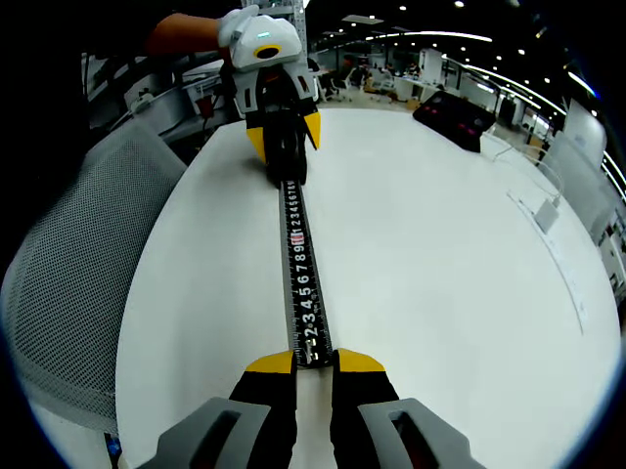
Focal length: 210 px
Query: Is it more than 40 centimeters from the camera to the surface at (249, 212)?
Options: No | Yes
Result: No
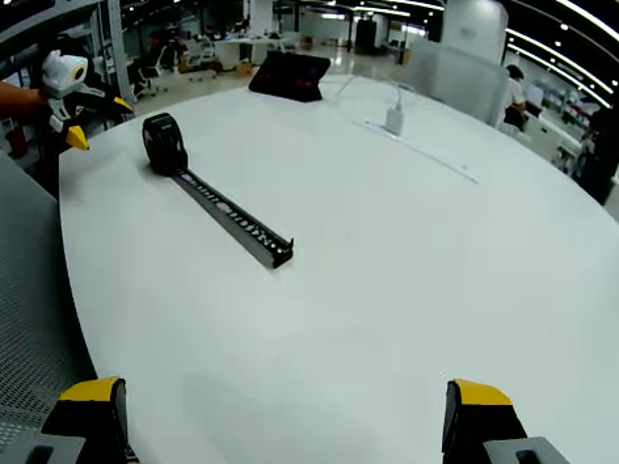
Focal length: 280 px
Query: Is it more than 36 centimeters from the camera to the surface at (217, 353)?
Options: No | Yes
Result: No
